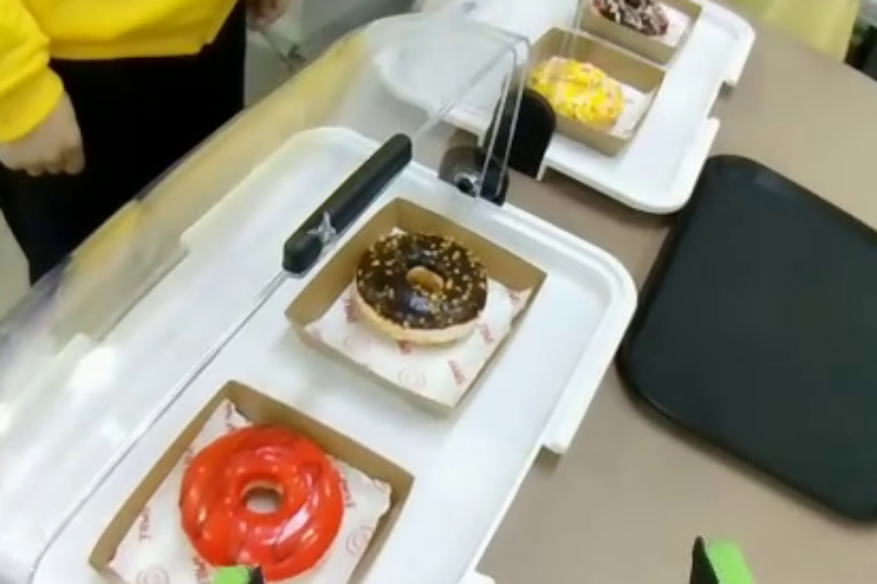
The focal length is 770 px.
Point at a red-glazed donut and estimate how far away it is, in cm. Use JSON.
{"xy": [285, 542], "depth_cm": 39.4}
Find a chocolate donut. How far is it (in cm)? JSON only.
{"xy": [417, 281], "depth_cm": 53.0}
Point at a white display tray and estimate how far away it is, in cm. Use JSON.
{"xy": [655, 175], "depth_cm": 67.6}
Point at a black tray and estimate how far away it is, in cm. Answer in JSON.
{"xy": [776, 334], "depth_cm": 59.2}
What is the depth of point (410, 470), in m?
0.471
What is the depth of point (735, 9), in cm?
93.5
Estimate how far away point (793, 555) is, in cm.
47.2
